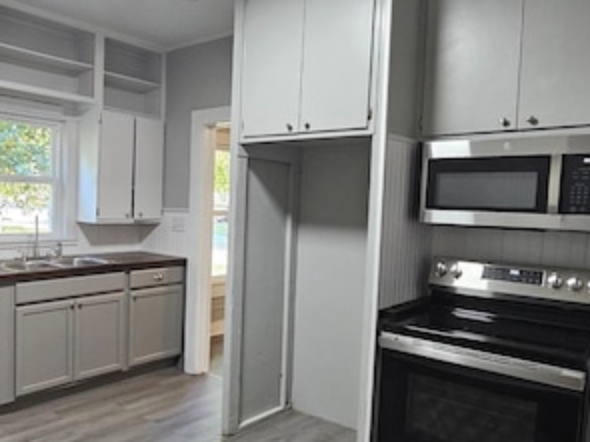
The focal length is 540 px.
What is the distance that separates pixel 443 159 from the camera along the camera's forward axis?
9.13ft

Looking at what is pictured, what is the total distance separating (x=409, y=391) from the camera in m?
2.45

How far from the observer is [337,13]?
2784mm

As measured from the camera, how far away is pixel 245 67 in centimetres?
311

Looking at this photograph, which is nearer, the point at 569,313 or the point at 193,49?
the point at 569,313

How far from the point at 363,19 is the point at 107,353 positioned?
9.00 feet

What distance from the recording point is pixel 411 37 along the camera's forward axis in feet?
9.20

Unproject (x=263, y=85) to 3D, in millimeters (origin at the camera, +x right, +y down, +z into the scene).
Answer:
(-203, -751, 3034)

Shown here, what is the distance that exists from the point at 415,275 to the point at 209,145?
2.07 m

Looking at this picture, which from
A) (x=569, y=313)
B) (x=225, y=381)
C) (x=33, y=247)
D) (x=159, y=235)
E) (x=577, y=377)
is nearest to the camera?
(x=577, y=377)

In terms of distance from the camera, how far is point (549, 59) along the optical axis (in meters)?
2.56

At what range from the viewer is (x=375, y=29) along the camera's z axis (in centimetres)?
267

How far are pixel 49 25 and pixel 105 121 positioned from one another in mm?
823

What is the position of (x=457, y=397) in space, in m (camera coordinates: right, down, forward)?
(0.64, 0.73, 2.35)

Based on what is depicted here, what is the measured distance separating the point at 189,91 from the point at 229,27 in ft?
2.06

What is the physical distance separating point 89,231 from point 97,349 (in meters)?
1.08

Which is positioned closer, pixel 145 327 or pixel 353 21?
pixel 353 21

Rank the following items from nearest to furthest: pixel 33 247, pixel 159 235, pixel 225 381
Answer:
pixel 225 381 < pixel 33 247 < pixel 159 235

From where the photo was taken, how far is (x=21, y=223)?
3847 millimetres

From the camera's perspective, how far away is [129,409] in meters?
3.41

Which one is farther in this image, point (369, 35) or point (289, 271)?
point (289, 271)

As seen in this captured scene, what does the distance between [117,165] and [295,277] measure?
1.69 m

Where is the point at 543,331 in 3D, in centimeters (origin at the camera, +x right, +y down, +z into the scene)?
(101, 47, 248)
